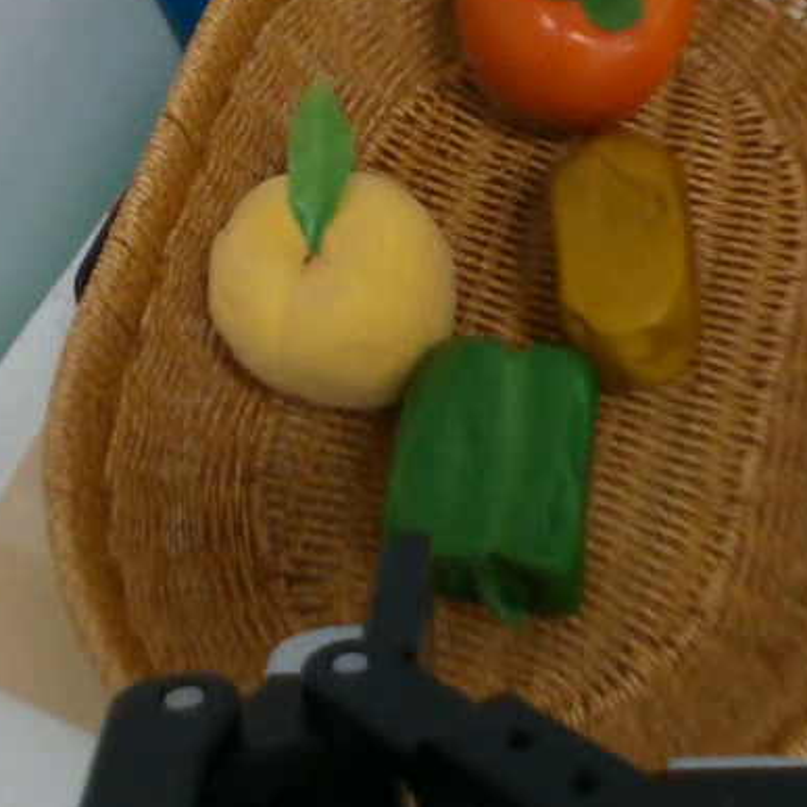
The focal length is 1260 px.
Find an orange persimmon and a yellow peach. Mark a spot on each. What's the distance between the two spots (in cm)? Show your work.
Orange persimmon: pixel (574, 13), depth ≈ 42.9 cm
Yellow peach: pixel (330, 292), depth ≈ 39.2 cm
Gap in the image plane ≈ 12.5 cm
Depth gap = 42.9 - 39.2 = 3.7 cm
Straight-line distance = √(gap in the image plane² + depth gap²) = √(12.5² + 3.7²) = 13.0 cm
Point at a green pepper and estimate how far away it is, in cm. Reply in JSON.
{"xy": [497, 470], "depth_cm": 37.5}
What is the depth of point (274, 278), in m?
0.395
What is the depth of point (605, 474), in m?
0.438
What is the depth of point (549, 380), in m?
0.390
